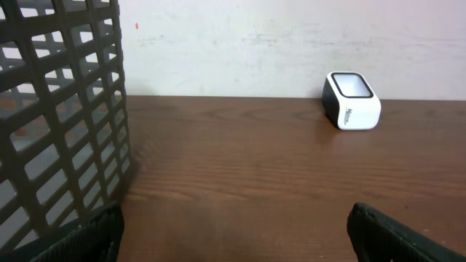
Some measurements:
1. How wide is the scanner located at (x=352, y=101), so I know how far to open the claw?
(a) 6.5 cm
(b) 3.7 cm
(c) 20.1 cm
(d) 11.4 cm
(d) 11.4 cm
